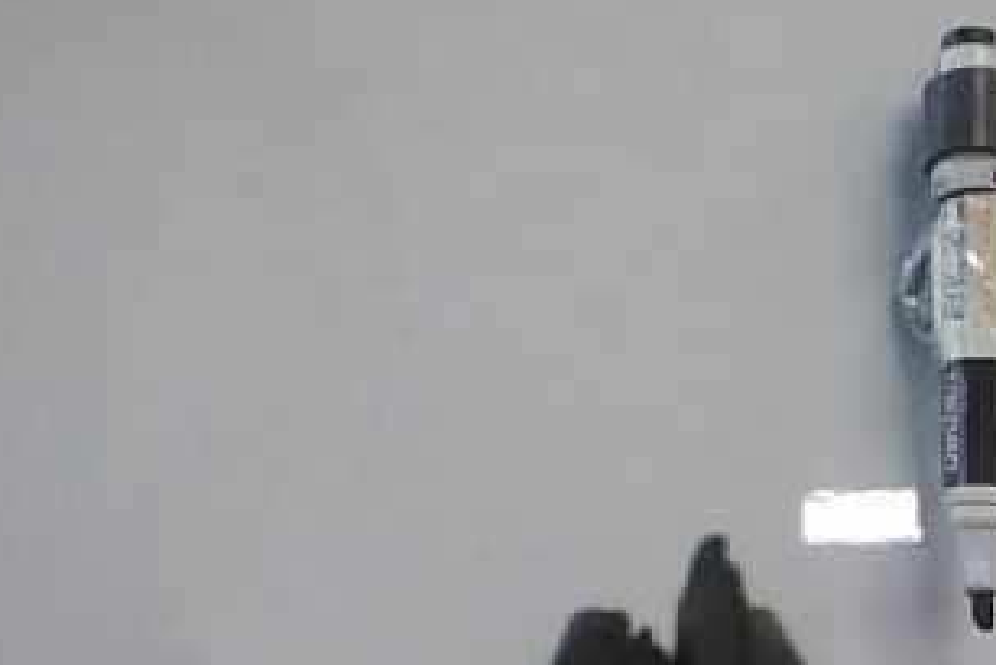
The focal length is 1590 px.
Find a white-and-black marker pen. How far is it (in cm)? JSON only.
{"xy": [971, 98], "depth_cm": 36.3}
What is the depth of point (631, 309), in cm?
38.4
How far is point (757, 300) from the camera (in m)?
0.384
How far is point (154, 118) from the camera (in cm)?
39.7
